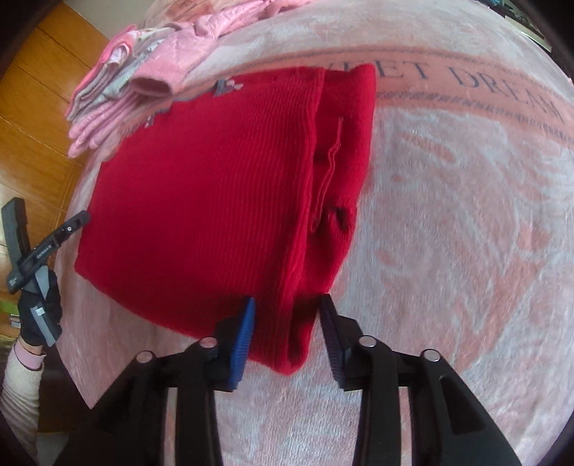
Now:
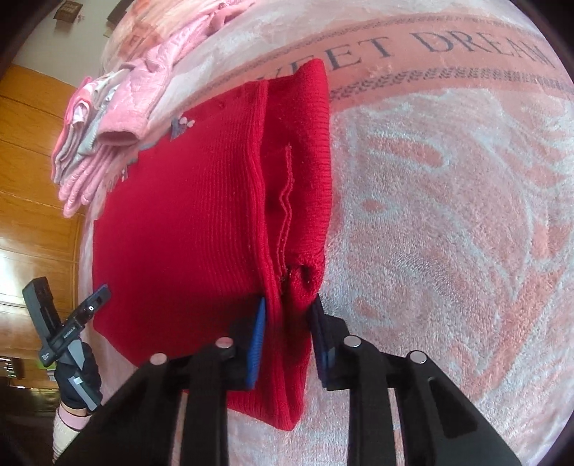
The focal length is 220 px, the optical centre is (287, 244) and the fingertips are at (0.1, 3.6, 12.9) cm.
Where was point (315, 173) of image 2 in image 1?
[359, 143]
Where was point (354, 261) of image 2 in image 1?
[379, 216]
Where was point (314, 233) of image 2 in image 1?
[353, 185]
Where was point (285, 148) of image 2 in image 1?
[338, 119]
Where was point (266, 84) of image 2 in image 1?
[324, 71]
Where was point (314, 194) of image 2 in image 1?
[356, 158]
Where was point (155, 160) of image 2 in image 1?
[190, 112]
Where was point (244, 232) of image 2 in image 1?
[290, 172]
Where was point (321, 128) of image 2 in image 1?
[369, 114]
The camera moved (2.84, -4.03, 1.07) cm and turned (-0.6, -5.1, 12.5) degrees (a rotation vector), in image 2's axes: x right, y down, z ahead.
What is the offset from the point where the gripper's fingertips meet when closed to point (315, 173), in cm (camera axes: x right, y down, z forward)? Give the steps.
Same point in image 1: (359, 143)
Lens distortion: too large to triangulate
Depth ≈ 11.5 cm
Right of the camera ≈ 1.5 cm
Down from the camera ≈ -3.9 cm
Offset = (right, down, depth) − fingertips = (1.5, -3.9, 11.5) − (0.1, 3.6, 12.9) = (1.4, -7.5, -1.4) cm
Would the fingertips close on that exact spot? no
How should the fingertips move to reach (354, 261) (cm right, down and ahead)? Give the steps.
Same point in image 1: (379, 216)
Lens distortion: small
Corrected for the turn = (379, 216) rotated by (0.6, 5.1, -12.5) degrees = (394, 190)
Shift in y = 190 − 261 = -71 px
Pixels from centre = 190 − 244 = -54 px
Depth = (focal length × move down − pixels from centre × move ahead) ÷ shift = (220 × (-4.03) − (-54) × 1.07) ÷ (-71) = (-886.6 − (-57.78)) ÷ (-71) = -828.82 ÷ (-71) = 11.7 cm
Right of the camera = (x − centre x) × depth ÷ focal length = (354 − 287) × 11.7 ÷ 220 = 3.6 cm
Down from the camera = (y − centre y) × depth ÷ focal length = (261 − 244) × 11.7 ÷ 220 = 0.9 cm
Offset = (right, down, depth) − fingertips = (3.6, 0.9, 11.7) − (0.1, 3.6, 12.9) = (3.5, -2.7, -1.2) cm
Would the fingertips close on that exact spot? no
